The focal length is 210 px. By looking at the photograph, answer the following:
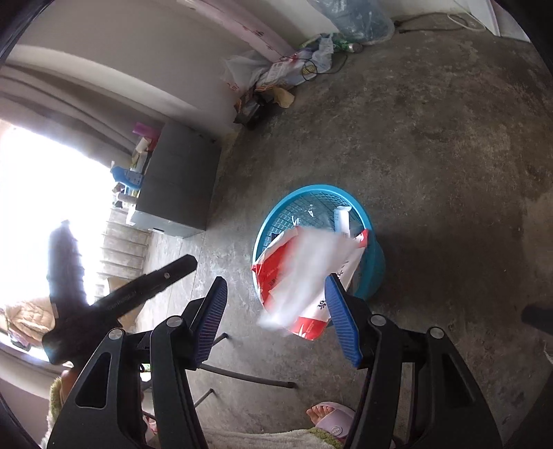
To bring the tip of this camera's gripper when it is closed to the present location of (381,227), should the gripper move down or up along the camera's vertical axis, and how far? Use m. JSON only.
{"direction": "up", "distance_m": 0.040}

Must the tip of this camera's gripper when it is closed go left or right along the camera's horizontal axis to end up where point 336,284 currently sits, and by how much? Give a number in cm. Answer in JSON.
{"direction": "right", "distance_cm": 3.1}

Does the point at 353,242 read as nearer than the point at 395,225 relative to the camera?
Yes

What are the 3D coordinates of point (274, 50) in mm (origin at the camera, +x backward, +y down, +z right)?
(-854, -966, 3)

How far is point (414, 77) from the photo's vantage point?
1.463 ft

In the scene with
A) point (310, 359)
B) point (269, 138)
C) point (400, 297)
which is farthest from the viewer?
point (269, 138)

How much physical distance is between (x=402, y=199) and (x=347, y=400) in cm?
51.7

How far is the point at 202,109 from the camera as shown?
3.292ft

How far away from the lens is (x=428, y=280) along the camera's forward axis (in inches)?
13.91

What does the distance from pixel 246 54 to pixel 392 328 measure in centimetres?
137.2

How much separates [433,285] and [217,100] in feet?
4.204

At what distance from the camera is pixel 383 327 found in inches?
2.76

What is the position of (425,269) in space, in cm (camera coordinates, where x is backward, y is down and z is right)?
(-36.3, 8.8, 32.2)

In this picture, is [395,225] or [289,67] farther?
[289,67]

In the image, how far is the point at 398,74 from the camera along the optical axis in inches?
19.30

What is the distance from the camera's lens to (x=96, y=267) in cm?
175.2

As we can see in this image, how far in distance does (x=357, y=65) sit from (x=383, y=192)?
60.3cm

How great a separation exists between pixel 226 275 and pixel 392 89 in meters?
0.936

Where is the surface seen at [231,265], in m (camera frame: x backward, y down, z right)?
(-0.847, 0.148, -0.172)

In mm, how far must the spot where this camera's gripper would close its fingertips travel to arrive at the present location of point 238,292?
689

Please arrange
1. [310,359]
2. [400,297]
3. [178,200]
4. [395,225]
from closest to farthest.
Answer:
[400,297], [395,225], [310,359], [178,200]

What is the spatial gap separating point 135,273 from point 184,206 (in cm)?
168.0

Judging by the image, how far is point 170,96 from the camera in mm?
892

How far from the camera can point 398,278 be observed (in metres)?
0.404

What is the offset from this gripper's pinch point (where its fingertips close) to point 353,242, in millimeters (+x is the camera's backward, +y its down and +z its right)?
(-134, -18, 101)

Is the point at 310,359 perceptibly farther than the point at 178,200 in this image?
No

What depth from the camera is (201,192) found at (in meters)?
1.124
